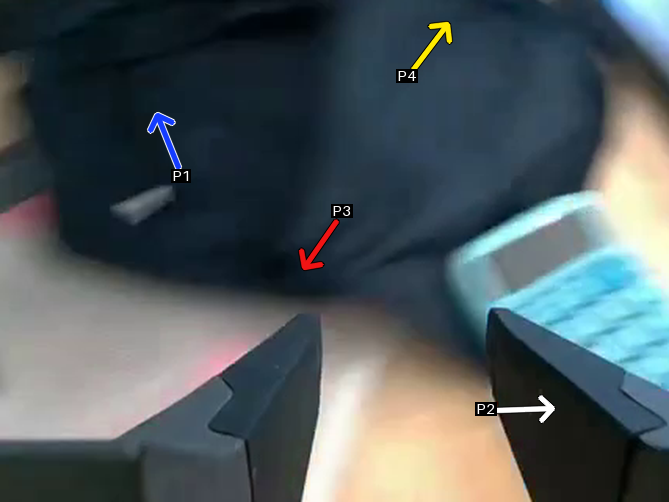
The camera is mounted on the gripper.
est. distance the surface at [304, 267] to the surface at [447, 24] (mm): 233
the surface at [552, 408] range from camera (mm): 76
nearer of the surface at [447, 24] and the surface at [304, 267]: surface at [304, 267]
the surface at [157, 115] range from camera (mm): 400
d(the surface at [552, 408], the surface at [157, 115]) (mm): 388
